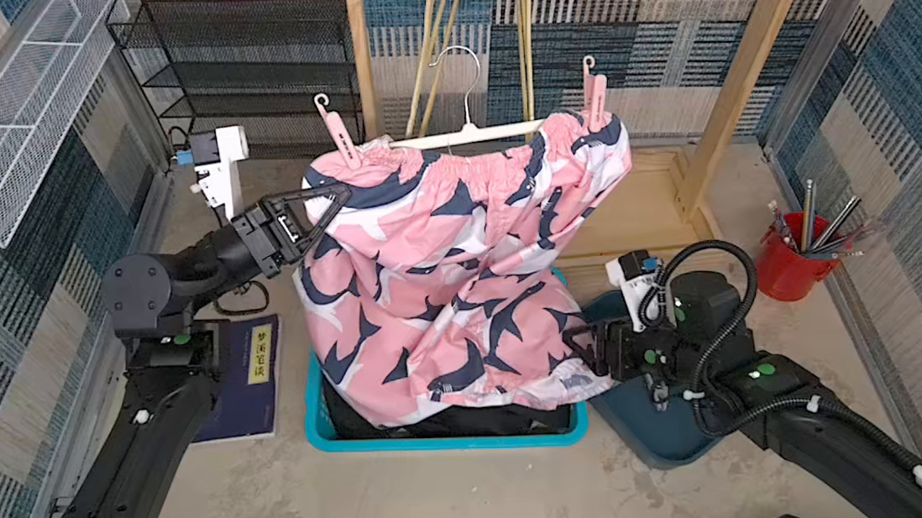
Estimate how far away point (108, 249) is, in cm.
108.1
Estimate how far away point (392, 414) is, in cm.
76.9
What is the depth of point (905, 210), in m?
0.921
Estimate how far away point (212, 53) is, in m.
1.100
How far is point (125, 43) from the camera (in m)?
0.908
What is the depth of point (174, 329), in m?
0.543
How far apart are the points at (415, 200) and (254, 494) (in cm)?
49.3
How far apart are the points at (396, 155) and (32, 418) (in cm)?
67.0
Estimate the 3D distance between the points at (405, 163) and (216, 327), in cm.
23.4
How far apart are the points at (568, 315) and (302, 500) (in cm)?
42.5
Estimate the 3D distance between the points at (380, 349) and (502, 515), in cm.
27.5
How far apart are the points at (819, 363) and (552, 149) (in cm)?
60.8
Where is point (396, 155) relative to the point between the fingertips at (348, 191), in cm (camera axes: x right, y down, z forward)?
4.8, -3.5, -0.6
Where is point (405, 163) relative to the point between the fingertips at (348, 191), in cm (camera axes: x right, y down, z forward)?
5.6, -2.8, -0.1
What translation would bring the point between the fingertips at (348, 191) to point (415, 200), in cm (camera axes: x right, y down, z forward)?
6.5, 0.8, 0.6
